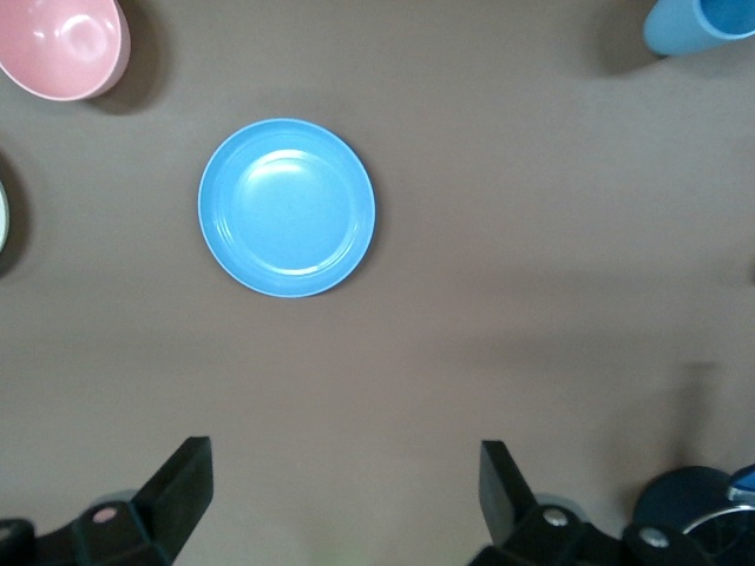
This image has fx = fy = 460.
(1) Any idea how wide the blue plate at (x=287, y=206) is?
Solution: Around 200 mm across.
